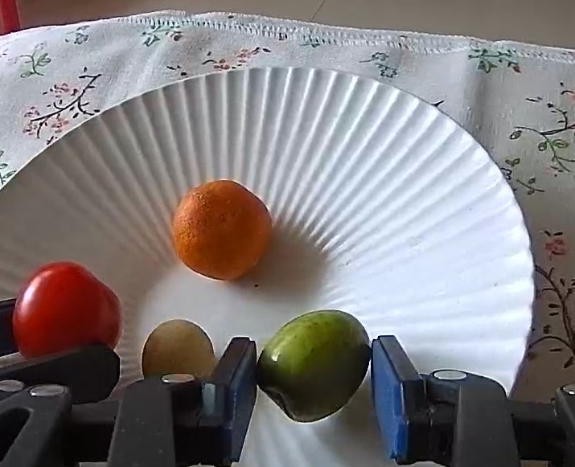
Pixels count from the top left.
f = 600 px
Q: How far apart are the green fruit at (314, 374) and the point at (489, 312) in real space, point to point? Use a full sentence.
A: The vector from the green fruit at (314, 374) to the point at (489, 312) has a length of 60 millimeters.
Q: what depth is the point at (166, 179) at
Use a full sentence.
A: From the lens, the point at (166, 179) is about 246 millimeters away.
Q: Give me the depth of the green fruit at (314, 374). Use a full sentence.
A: Relative to the camera, the green fruit at (314, 374) sits at a depth of 135 millimeters.
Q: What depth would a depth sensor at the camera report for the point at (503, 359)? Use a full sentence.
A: The distance between the lens and the point at (503, 359) is 149 millimeters.
